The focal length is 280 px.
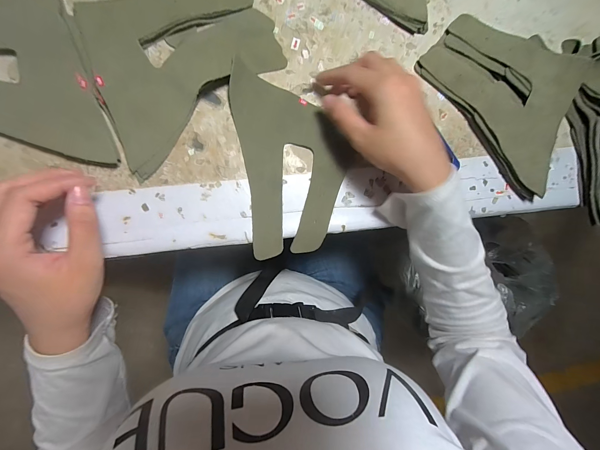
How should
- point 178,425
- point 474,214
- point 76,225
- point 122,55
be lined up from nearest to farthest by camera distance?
point 178,425
point 76,225
point 122,55
point 474,214

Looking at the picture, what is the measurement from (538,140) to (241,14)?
1.086 ft

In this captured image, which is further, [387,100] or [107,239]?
[107,239]

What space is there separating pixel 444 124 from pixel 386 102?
0.127 meters

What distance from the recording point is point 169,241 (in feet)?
0.892

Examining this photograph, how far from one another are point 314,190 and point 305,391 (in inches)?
6.94

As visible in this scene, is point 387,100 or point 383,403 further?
point 387,100

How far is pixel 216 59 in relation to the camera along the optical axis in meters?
0.251

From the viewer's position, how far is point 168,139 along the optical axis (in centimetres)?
25.9

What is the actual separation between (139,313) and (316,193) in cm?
108.6

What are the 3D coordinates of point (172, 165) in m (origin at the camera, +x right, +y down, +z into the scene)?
(-0.118, -0.055, 0.270)

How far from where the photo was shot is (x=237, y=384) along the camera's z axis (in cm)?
19.7

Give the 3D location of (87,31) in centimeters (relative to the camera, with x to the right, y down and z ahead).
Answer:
(-17.9, -16.4, 24.9)

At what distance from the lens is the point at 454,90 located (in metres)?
0.289

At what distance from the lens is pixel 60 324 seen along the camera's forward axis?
214 millimetres

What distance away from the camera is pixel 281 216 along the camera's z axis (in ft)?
0.927

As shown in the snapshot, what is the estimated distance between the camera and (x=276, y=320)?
0.314 m

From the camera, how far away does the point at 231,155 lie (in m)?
0.277

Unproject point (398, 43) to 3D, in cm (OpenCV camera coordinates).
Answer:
(10.4, -19.1, 29.2)

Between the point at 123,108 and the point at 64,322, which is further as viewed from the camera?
the point at 123,108

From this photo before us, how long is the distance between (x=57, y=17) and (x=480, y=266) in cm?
42.5

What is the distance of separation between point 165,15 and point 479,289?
380 millimetres

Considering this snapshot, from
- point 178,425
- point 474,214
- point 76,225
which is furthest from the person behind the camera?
point 474,214
